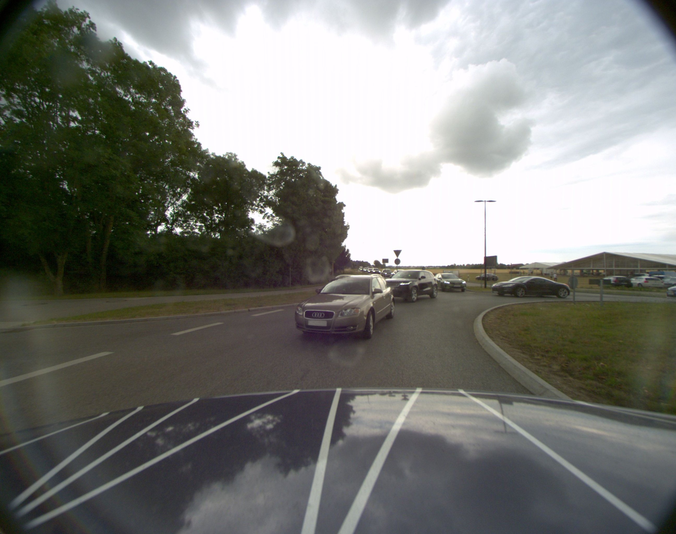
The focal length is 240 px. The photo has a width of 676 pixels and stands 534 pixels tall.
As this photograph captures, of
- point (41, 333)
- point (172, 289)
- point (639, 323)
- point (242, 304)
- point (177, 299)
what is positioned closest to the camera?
point (639, 323)

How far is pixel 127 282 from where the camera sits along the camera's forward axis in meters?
17.3

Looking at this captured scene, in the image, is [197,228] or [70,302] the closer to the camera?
[70,302]

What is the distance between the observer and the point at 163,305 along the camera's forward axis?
1133cm

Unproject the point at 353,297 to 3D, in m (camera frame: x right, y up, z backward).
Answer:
(0.43, -0.88, -7.41)

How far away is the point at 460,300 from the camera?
548 inches

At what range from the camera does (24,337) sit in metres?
6.50

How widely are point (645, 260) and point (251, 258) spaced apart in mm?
100266

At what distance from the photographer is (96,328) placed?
24.1ft

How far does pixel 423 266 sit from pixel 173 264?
105 feet

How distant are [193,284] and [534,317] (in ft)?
66.3

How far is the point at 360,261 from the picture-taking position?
34.8 metres

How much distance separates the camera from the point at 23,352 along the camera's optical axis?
521cm

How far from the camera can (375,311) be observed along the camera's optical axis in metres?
5.89

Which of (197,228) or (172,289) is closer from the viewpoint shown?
(172,289)

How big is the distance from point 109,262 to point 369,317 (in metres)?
19.8

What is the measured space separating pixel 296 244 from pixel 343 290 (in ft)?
46.2

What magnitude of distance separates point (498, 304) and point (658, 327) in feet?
23.4

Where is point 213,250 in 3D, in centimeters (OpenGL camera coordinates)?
(-941, 139, -1777)

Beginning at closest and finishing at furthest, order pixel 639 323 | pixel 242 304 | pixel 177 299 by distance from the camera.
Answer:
pixel 639 323, pixel 242 304, pixel 177 299

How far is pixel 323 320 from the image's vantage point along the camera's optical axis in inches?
184

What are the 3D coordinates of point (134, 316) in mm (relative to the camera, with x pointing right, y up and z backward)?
(-7601, -1745, -8797)

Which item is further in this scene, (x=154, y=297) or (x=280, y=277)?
(x=280, y=277)
